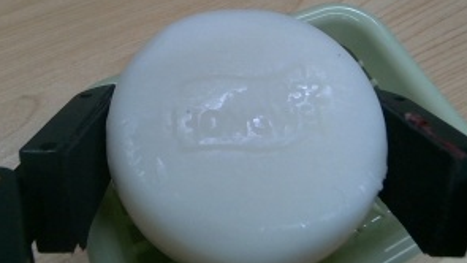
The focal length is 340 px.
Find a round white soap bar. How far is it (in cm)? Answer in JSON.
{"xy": [247, 140], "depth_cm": 7.2}
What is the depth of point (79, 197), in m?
0.07
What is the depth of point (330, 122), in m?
0.07
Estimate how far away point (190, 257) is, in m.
0.07
